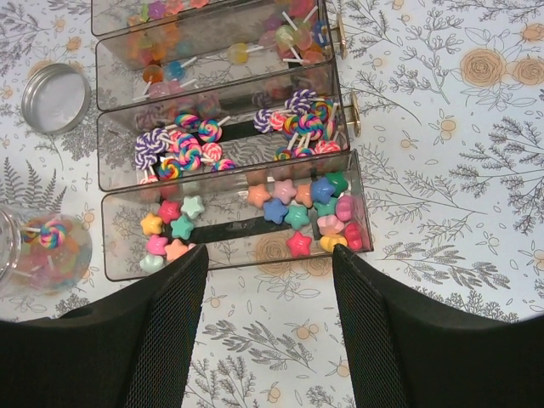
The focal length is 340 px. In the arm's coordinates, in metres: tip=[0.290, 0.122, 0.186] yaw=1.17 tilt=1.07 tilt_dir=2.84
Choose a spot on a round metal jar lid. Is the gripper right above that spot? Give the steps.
Round metal jar lid: pixel (55, 102)
Spot straight below the gripper: (305, 260)
Error right in the picture ≈ -0.298 m
Error up in the picture ≈ 0.191 m
Picture right, in the arm's axes = (cos(yaw), sin(yaw)) = (cos(1.17), sin(1.17)) = (0.390, 0.921)
Picture up, in the arm's axes = (-sin(yaw), cos(yaw)) = (-0.921, 0.390)
Move = error right · picture right + error up · picture up = -0.298 · (0.390, 0.921) + 0.191 · (-0.921, 0.390) = (-0.292, -0.200) m
Target = tip + move = (0.290, 0.122) + (-0.292, -0.200) = (-0.002, -0.078) m
Distance to move = √((-0.292)² + (-0.200)²) = 0.354 m
Lined up (within 0.02 m)? 0.354 ≥ 0.02, so no
